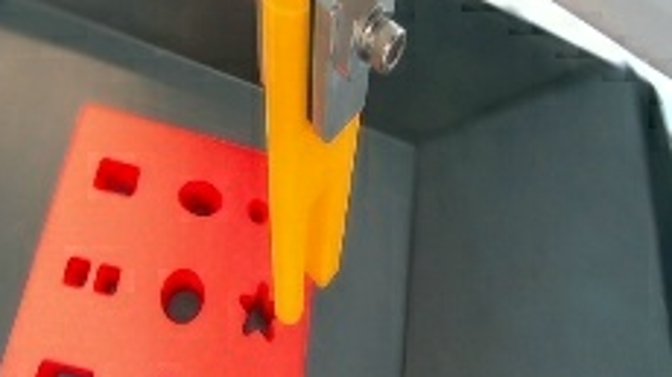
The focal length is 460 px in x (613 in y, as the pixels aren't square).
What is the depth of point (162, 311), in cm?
37.3
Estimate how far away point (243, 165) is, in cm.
43.1
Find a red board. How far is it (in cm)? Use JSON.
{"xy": [147, 352], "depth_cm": 36.0}
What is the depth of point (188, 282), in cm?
40.1
